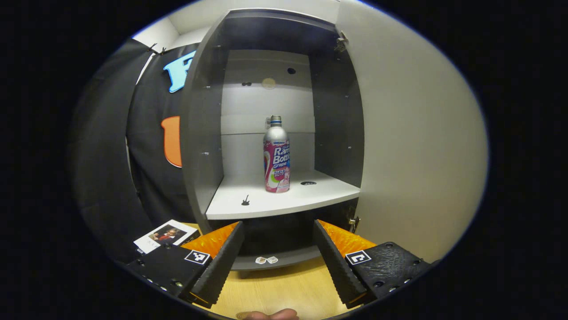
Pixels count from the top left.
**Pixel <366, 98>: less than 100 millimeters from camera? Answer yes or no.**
No.

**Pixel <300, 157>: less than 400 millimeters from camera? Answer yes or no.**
No.

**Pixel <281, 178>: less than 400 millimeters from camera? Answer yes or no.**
Yes.

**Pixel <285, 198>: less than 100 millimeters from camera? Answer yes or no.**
No.

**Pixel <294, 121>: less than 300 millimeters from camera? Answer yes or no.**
No.

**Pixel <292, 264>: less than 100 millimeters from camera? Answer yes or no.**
No.

